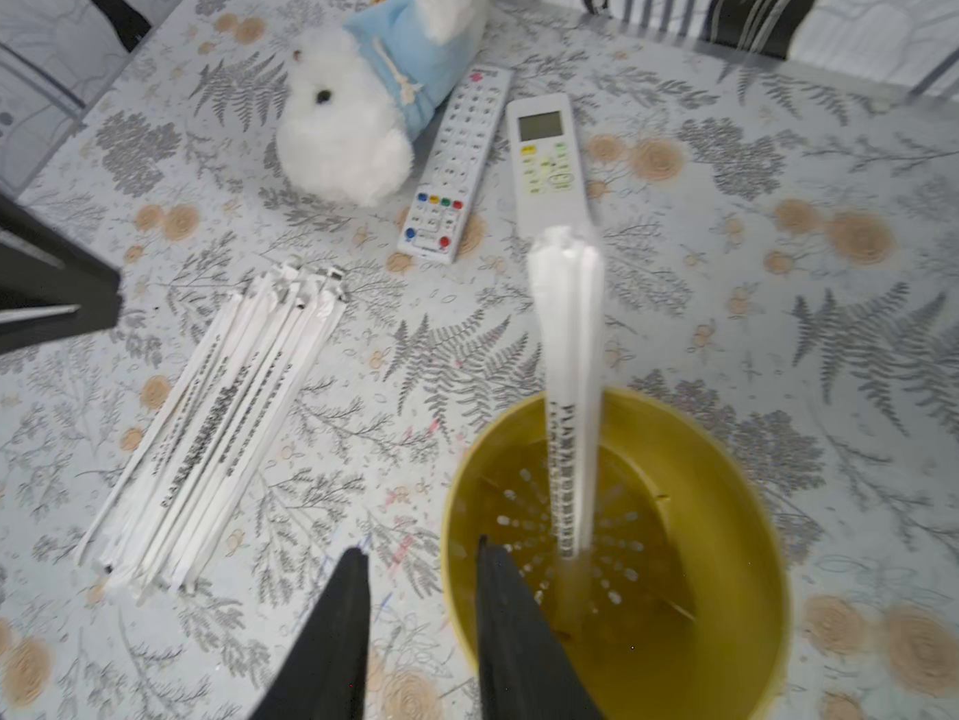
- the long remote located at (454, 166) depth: 0.391 metres
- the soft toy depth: 0.348 metres
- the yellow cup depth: 0.159 metres
